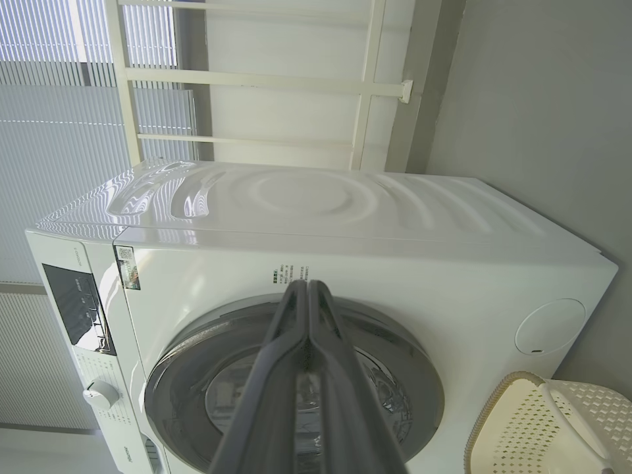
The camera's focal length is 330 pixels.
Taking depth into account, the white washing machine at (x=338, y=223) and the point at (x=91, y=367) are 43.1 cm apart.
The z-distance from the camera to the white washing machine at (x=338, y=223) is 45.7 cm.
The distance separating the cream basket at (x=509, y=428) and the point at (x=187, y=181) is roughly 65.0 cm.
The z-distance from the camera to the cream basket at (x=509, y=428) is 50.0 cm.
Of the point at (x=161, y=411) and the point at (x=534, y=145), the one farther from the camera is the point at (x=534, y=145).
As far as I can tell, the point at (x=91, y=367) is 46.8 cm from the camera.
